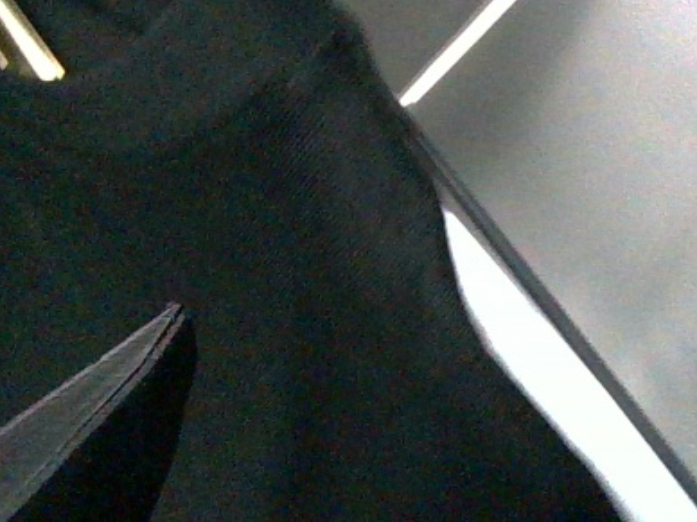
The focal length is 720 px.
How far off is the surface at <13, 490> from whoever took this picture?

6.8 centimeters

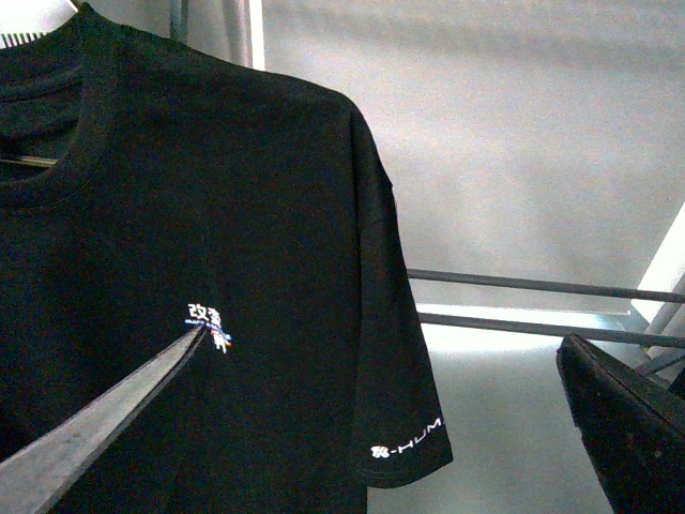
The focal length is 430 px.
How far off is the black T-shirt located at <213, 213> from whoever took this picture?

27.4 centimeters

